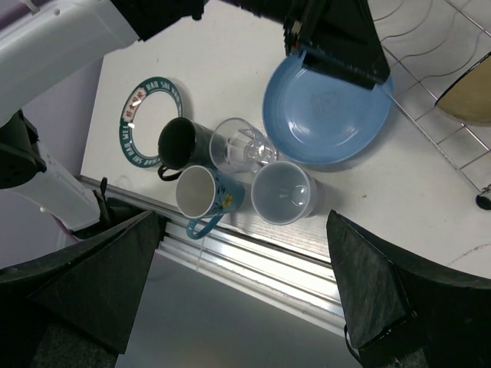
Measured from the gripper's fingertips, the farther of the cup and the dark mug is the dark mug.
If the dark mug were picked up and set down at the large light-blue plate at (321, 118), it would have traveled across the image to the right.
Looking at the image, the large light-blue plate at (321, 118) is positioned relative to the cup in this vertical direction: up.
